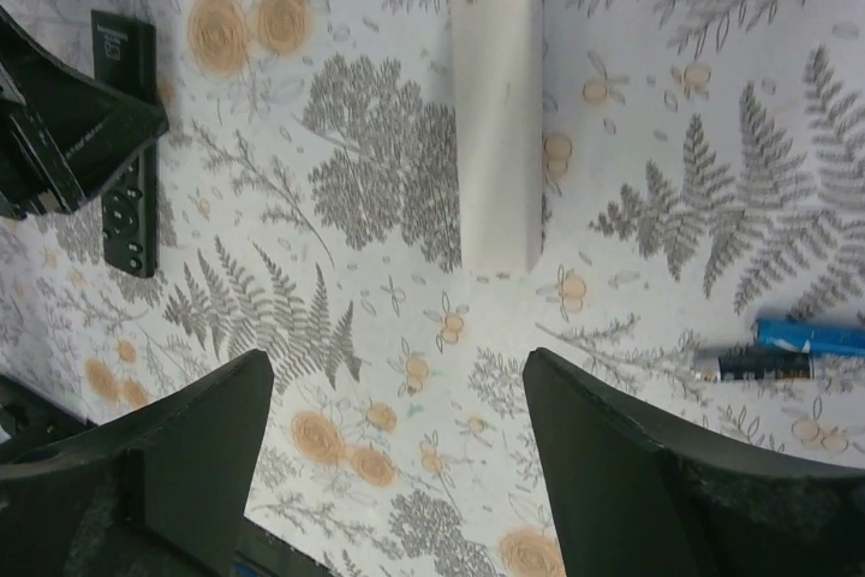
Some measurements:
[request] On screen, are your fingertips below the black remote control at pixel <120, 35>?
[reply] yes
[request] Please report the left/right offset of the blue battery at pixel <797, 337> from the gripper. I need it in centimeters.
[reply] 14.6 right
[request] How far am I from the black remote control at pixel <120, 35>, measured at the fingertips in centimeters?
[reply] 24.6
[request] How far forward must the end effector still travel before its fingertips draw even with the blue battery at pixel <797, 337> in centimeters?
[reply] 2.7
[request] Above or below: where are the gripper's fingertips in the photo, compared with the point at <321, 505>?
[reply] above
